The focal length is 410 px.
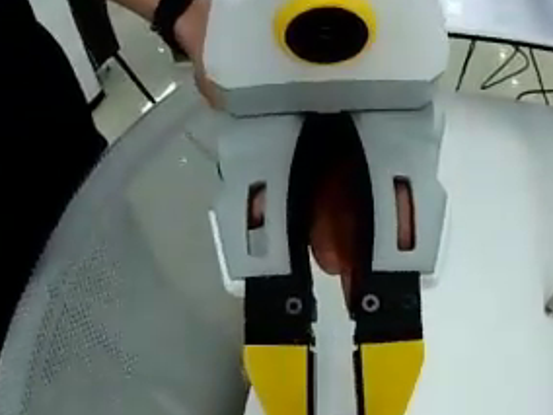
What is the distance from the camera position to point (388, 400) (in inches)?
4.47

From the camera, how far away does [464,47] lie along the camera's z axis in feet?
6.792

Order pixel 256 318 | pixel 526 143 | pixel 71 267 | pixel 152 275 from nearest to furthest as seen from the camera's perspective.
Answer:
pixel 256 318, pixel 71 267, pixel 152 275, pixel 526 143

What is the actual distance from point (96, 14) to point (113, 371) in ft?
8.953

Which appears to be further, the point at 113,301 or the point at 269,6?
the point at 113,301

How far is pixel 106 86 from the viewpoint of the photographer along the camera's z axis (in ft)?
8.497

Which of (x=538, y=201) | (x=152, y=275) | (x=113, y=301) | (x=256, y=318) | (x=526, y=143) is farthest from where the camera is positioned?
(x=526, y=143)

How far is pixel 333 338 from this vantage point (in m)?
0.338

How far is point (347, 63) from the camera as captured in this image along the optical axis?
11.6cm

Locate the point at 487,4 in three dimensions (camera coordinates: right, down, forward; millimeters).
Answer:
(285, -303, 482)

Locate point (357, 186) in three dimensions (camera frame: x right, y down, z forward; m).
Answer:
(0.031, -0.009, 0.158)

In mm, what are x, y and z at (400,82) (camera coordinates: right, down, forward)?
(38, -41, 124)

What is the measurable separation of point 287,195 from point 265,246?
0.019 m

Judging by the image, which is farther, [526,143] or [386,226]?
[526,143]

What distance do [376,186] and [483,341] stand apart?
0.254 metres

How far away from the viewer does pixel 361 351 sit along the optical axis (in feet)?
0.390

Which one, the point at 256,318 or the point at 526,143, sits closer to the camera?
the point at 256,318

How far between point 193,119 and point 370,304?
292 millimetres

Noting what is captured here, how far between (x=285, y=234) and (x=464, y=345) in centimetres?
25.8

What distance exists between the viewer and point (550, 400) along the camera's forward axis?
10.17 inches

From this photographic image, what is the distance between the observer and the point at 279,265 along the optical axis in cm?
13.2

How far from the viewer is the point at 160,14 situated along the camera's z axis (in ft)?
0.732

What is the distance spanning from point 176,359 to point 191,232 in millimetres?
118
